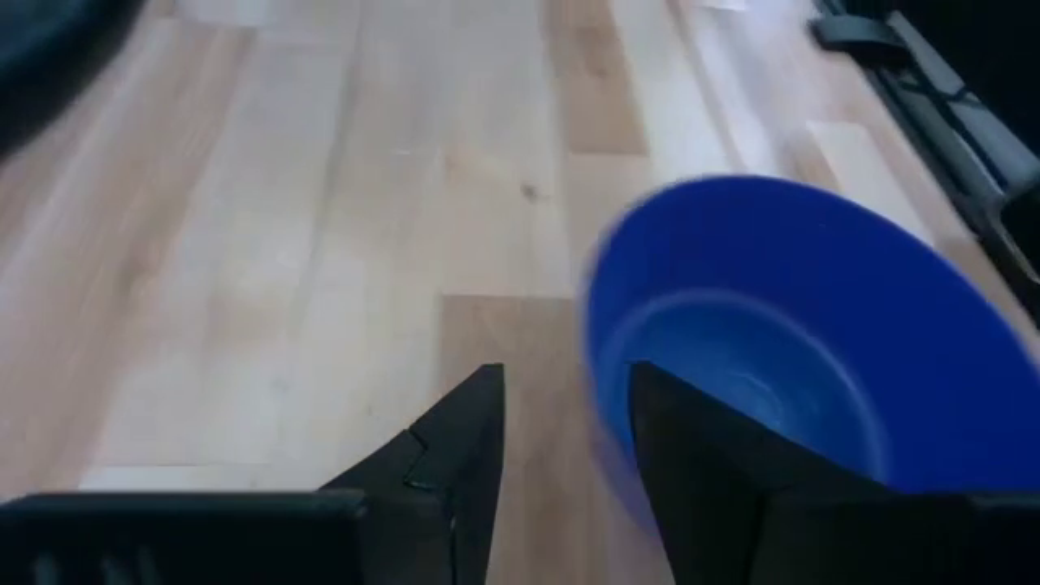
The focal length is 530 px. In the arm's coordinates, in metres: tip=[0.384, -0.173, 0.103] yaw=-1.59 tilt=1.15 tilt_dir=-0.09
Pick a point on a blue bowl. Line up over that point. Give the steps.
Blue bowl: at (764, 290)
Where the gripper would land: (528, 503)
Offset right in the image ≈ 0.079 m
Offset up in the image ≈ 0.069 m
Image right, in the arm's axes = (cos(yaw), sin(yaw)) = (cos(-1.59), sin(-1.59)) = (-0.019, -1.000)
Image up, in the arm's axes = (-sin(yaw), cos(yaw)) = (1.000, -0.019)
Move = offset right × image right + offset up × image up = 0.079 × (-0.019, -1.000) + 0.069 × (1.000, -0.019) = (0.067, -0.080) m
Target = tip + move = (0.384, -0.173) + (0.067, -0.080) = (0.451, -0.253) m
Length of the move = √(0.067² + (-0.080)²) = 0.104 m
Lined up before the move (within 0.02 m)? 0.104 ≥ 0.02, so no
